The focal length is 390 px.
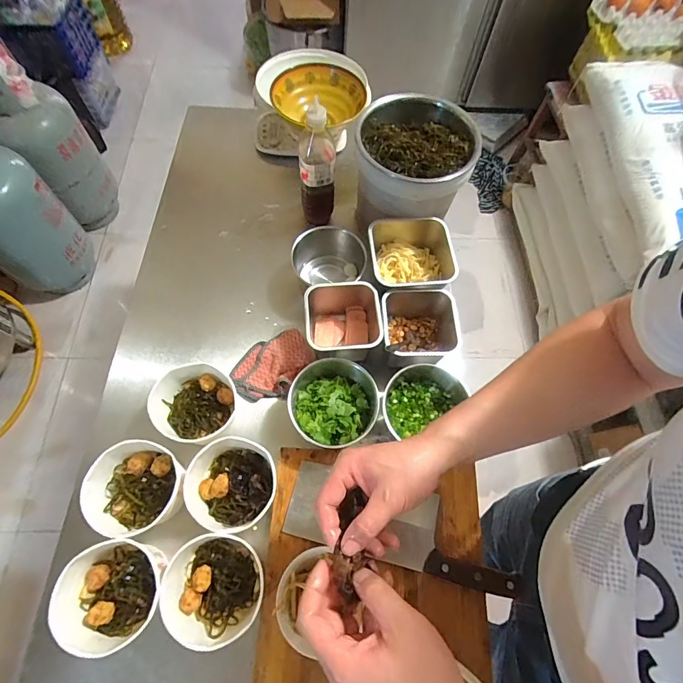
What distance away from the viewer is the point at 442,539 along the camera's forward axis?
21.61 inches

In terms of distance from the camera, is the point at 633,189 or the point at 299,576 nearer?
the point at 299,576

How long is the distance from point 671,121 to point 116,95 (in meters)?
2.367

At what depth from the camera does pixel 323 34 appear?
65.78 inches

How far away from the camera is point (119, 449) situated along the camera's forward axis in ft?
1.785

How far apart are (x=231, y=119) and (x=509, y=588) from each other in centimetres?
102.4

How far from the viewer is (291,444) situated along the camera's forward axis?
0.602 m

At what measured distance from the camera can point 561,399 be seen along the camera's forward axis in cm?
40.0

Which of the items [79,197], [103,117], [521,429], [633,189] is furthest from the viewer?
[103,117]

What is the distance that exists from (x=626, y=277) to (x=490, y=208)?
93.1 centimetres

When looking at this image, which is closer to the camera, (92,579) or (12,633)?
(92,579)

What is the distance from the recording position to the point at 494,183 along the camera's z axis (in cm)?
202.8

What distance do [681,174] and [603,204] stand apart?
1.245ft

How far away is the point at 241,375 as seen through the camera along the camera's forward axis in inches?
25.68

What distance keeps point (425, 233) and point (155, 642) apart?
2.439 feet

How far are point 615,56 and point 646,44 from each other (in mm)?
111

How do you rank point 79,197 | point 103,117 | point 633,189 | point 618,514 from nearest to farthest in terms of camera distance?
point 618,514 < point 633,189 < point 79,197 < point 103,117

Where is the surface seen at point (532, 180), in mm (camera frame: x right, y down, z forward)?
(874, -736, 1766)

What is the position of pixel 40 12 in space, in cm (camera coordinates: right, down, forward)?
(-116.7, -127.6, 149.7)

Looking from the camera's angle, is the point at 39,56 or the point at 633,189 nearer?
the point at 633,189

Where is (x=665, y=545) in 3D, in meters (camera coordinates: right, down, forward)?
(0.202, 0.127, 0.241)

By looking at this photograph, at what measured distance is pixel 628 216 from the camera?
4.059 feet

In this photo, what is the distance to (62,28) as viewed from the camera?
155.3 centimetres
